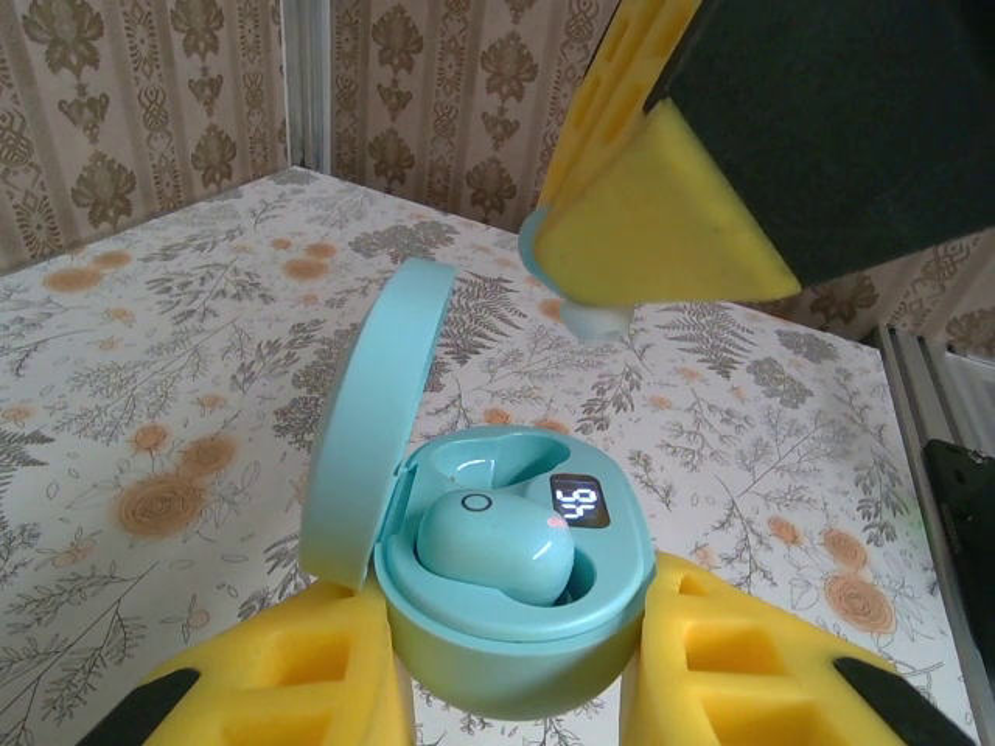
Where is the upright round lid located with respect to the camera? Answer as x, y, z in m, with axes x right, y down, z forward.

(-0.015, 0.005, 0.066)

